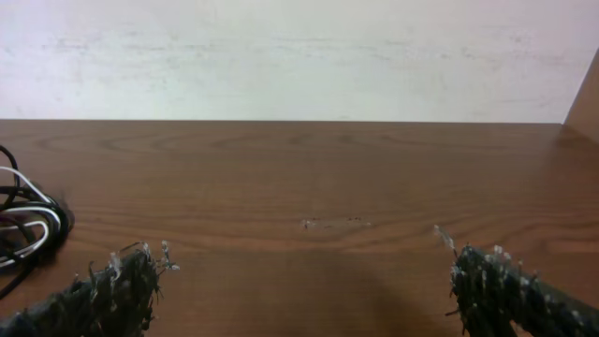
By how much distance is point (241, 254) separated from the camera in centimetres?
31.9

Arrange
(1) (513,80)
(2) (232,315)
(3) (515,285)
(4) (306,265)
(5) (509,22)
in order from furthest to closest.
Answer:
(1) (513,80) > (5) (509,22) > (4) (306,265) > (2) (232,315) > (3) (515,285)

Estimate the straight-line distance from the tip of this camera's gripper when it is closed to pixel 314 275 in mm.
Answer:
215

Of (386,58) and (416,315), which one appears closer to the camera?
(416,315)

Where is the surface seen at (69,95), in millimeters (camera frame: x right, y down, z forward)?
(-444, -140, 589)

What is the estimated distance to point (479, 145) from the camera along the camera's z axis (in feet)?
1.763

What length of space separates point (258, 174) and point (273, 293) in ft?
0.665

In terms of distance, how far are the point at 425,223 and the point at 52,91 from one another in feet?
2.296

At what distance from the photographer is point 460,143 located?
0.544 metres

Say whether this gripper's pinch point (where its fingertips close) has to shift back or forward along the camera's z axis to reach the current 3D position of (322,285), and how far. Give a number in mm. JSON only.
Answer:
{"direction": "forward", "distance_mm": 192}

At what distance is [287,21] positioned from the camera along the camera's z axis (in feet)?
1.727

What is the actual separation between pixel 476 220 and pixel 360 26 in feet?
1.205

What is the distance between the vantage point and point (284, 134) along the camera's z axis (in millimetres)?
566

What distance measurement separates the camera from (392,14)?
522 millimetres

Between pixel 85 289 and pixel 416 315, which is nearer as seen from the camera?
pixel 85 289

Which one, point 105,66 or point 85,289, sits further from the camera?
point 105,66

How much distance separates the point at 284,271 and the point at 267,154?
9.32 inches

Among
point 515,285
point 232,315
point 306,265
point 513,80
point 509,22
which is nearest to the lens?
point 515,285

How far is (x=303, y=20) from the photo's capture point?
20.69 inches

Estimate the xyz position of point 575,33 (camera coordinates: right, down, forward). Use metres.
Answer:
(0.496, -0.237, 0.537)

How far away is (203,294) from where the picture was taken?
277mm

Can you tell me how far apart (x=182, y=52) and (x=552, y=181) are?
0.638 metres

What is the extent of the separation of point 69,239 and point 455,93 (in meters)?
0.656

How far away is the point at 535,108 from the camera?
1.987 ft

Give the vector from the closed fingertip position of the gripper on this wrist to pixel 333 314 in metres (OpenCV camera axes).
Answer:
(0.032, 0.093, 0.167)

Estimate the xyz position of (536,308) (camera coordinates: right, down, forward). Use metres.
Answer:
(0.050, 0.029, 0.062)

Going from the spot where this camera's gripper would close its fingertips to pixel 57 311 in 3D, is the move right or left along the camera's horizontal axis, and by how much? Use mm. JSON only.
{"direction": "left", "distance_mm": 50}
